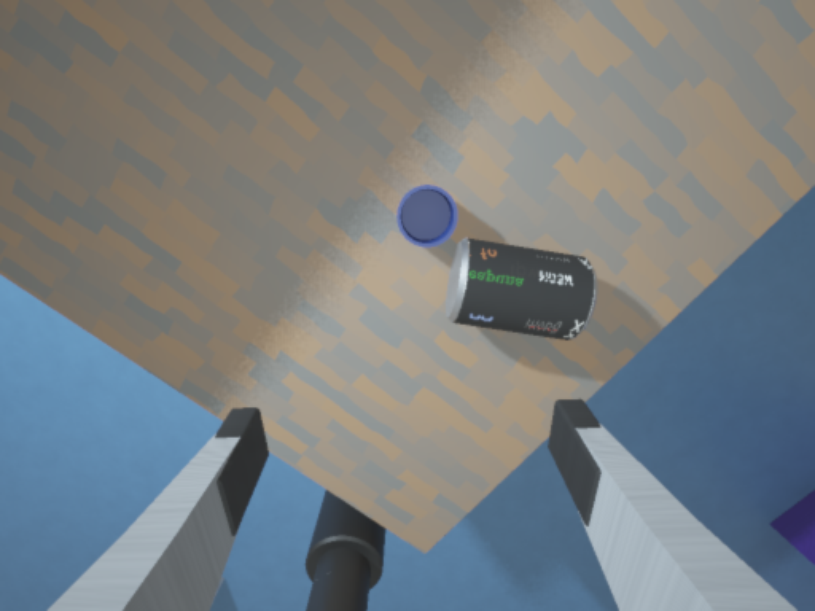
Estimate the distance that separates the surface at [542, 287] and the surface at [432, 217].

117 millimeters

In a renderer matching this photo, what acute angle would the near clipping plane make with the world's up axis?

74 degrees

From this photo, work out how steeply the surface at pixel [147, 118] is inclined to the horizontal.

0 degrees

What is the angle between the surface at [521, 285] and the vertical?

74 degrees

